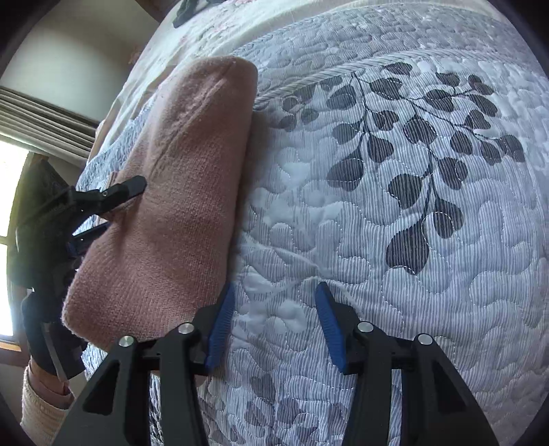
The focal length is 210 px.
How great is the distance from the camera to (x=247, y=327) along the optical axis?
14.1 cm

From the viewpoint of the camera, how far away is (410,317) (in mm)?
84

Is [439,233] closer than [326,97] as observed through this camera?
Yes

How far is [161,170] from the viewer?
15.1 centimetres

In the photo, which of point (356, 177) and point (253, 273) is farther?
point (253, 273)

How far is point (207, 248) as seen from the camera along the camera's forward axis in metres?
0.15

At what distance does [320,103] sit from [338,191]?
3.44 inches

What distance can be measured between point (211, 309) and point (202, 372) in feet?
0.12

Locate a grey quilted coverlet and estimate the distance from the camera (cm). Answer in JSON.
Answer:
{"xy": [394, 240], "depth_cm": 10.1}

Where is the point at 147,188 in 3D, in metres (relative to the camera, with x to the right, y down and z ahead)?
(-0.109, -0.039, 0.153)

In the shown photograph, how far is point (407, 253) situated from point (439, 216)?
0.091 feet

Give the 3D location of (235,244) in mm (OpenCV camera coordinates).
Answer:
(-32, 9, 170)

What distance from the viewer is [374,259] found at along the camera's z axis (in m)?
0.10

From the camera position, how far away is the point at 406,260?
0.09m

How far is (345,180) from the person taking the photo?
0.13 metres

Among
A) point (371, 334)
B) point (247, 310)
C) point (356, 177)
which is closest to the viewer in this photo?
point (371, 334)

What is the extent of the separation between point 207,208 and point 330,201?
3.49 inches

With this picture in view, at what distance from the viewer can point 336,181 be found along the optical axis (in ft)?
0.43
